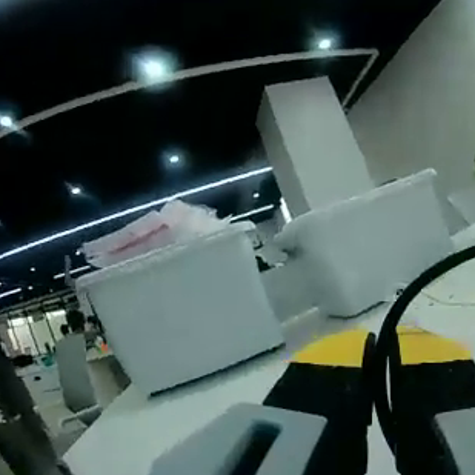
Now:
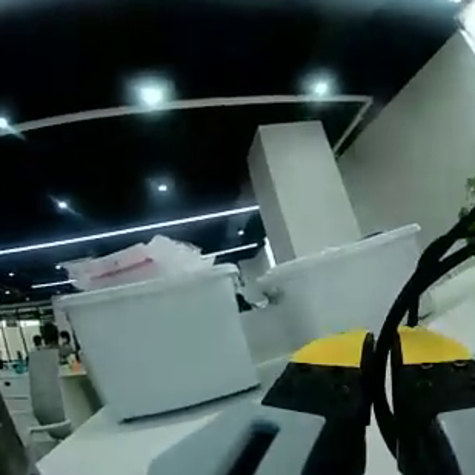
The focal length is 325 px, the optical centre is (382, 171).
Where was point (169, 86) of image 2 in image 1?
[172, 58]
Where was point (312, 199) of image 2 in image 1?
[325, 154]
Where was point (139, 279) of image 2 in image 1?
[155, 246]
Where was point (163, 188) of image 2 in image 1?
[175, 159]
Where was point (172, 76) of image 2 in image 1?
[174, 47]
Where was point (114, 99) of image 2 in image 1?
[117, 77]
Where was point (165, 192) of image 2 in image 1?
[177, 163]
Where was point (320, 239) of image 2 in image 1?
[335, 192]
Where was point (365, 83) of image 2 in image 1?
[369, 36]
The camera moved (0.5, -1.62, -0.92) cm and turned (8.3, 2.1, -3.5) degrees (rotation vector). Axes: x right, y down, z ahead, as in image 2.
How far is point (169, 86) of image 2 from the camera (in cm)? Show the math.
Match in image 1: (172, 58)
Lens distortion: too large to triangulate
Depth: about 236.8 cm
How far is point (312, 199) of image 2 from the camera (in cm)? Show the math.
Match in image 1: (325, 154)
Lens distortion: small
Corrected for the turn = (325, 154) rotated by (-8.3, -2.1, 3.5) degrees = (312, 197)
Parallax in y = 197 - 199 = -2 px, too small to triangulate
Depth: about 311.4 cm
